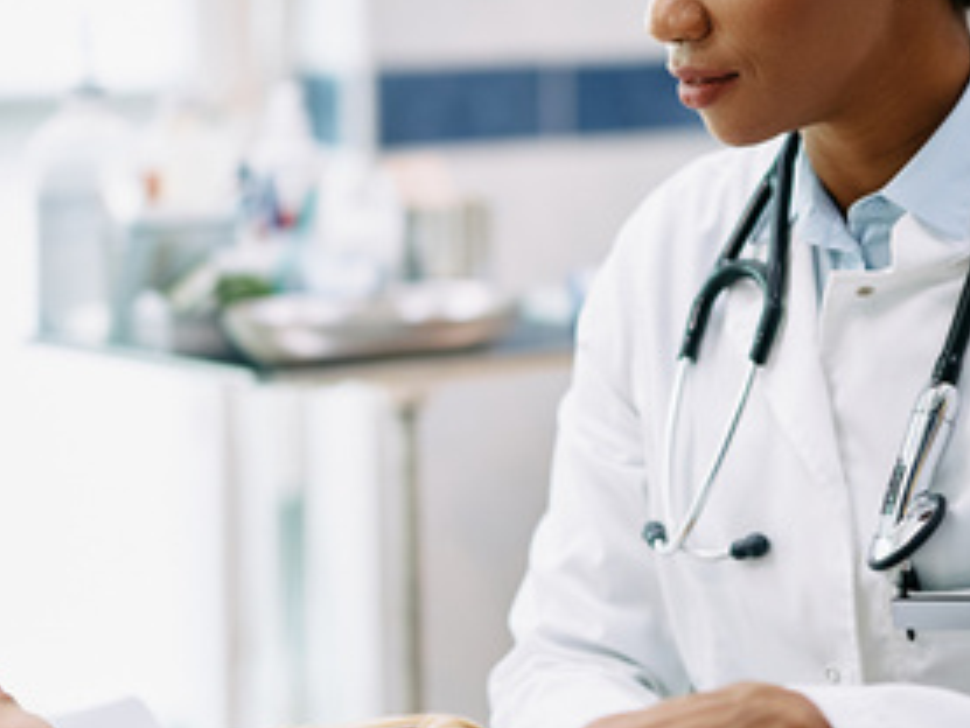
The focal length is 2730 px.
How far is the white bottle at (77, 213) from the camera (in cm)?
317.0
